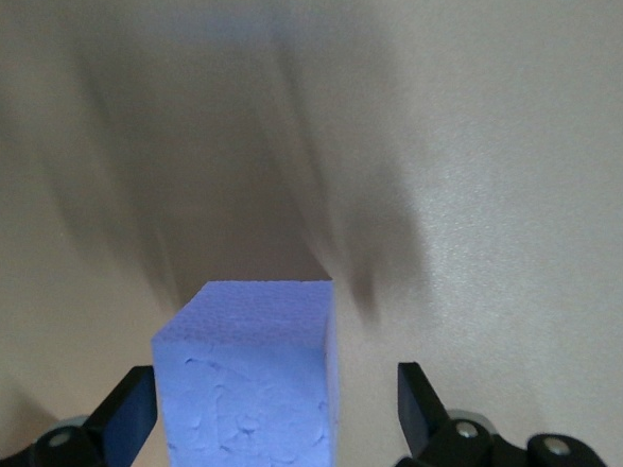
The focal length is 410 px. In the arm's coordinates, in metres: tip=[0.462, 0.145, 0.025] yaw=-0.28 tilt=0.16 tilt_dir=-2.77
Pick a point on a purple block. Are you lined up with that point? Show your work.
Purple block: pixel (249, 377)
Where the gripper would land: (277, 368)
Gap right in the picture ≈ -0.003 m
Gap up in the picture ≈ 0.016 m, ignoring height (the point only appears below the landing spot because of the viewpoint)
Picture right, in the arm's axes = (cos(yaw), sin(yaw)) = (cos(-0.28), sin(-0.28)) = (0.961, -0.276)
Picture up, in the arm's axes = (-sin(yaw), cos(yaw)) = (0.276, 0.961)
Move = gap right × picture right + gap up × picture up = -0.003 × (0.961, -0.276) + 0.016 × (0.276, 0.961) = (0.002, 0.016) m
Goal = tip + move = (0.462, 0.145) + (0.002, 0.016) = (0.464, 0.161) m
Length of the move = √(0.002² + 0.016²) = 0.016 m
Lined up (within 0.02 m)? 0.016 < 0.02, so yes
